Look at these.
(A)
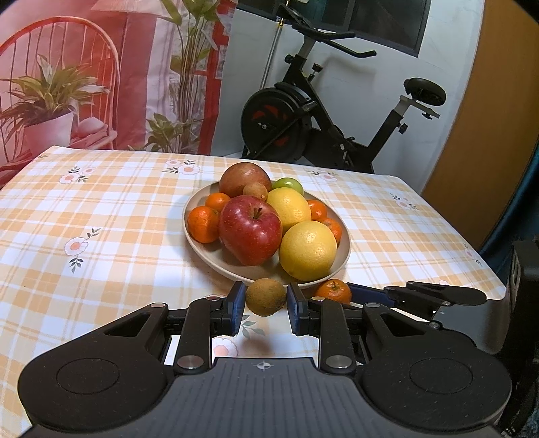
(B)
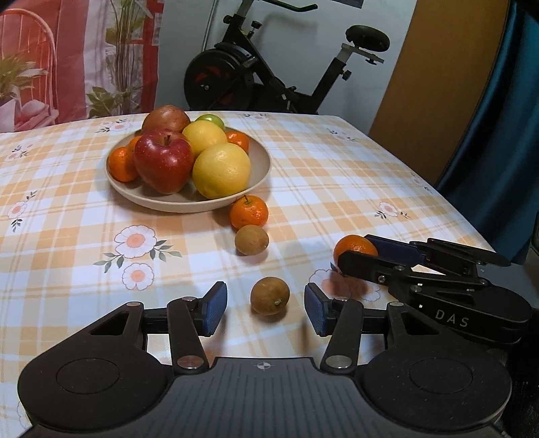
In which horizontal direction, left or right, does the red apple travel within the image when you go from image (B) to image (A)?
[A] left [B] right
B
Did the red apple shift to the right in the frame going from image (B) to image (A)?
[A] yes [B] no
A
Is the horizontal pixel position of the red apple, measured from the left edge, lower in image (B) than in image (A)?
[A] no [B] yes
B
